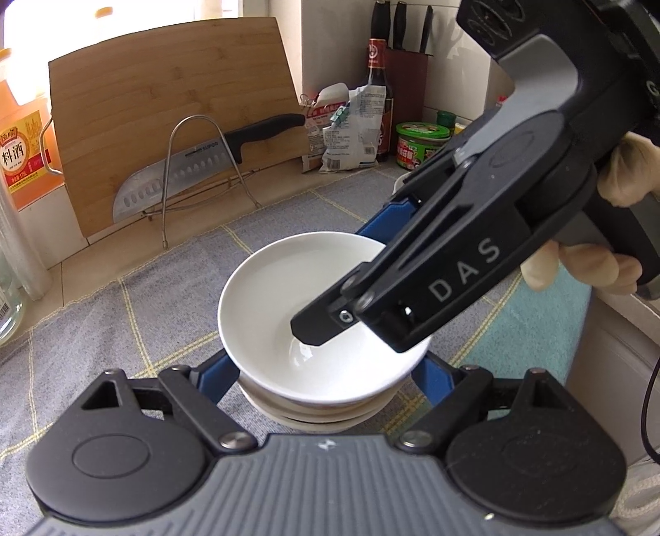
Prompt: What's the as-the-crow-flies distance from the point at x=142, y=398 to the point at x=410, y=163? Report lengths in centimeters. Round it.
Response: 55

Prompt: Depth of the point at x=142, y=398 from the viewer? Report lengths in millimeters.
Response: 83

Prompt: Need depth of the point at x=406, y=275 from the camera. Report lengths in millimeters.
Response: 69

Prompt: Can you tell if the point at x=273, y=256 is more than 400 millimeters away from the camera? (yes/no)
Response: no

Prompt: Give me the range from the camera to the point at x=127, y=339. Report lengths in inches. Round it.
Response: 10

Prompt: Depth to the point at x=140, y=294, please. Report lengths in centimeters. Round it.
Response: 29

